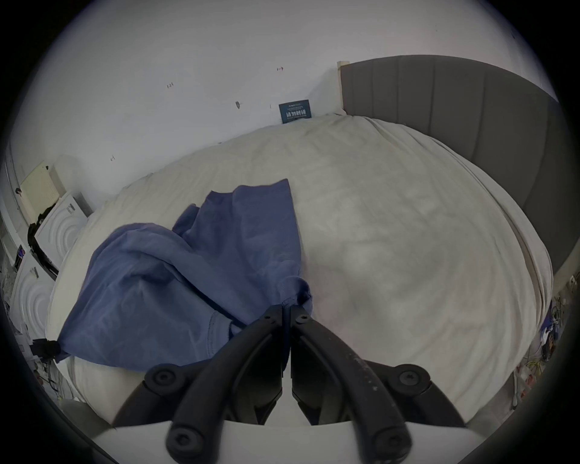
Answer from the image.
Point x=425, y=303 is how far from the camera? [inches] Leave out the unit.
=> 5.3
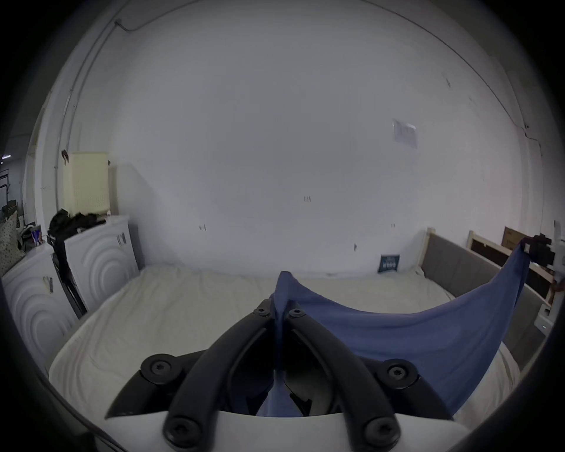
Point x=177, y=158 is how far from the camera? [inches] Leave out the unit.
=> 34.8
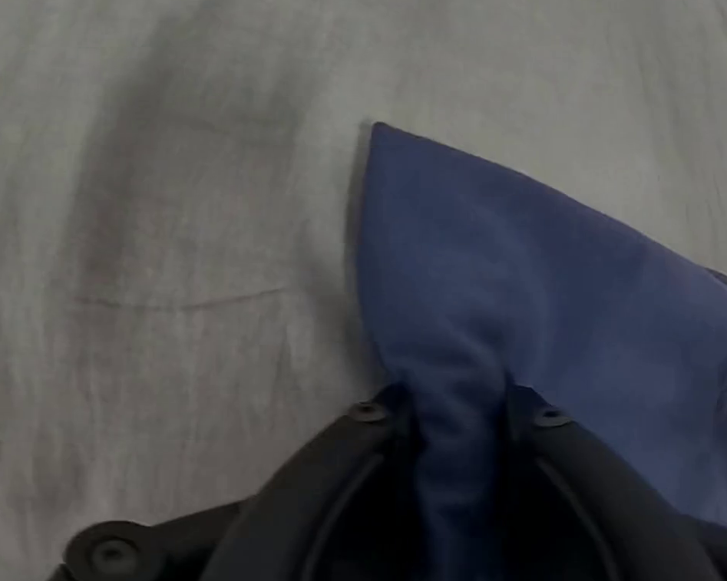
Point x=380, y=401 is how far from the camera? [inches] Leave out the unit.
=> 4.1
